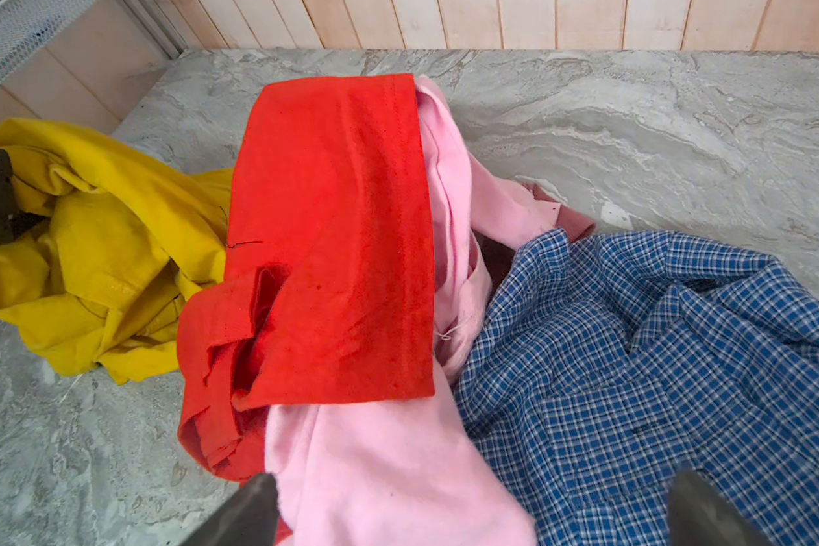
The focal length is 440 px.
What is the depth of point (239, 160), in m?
0.308
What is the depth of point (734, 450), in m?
0.211
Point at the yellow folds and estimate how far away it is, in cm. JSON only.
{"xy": [100, 256], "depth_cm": 32.9}
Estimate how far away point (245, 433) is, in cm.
24.7
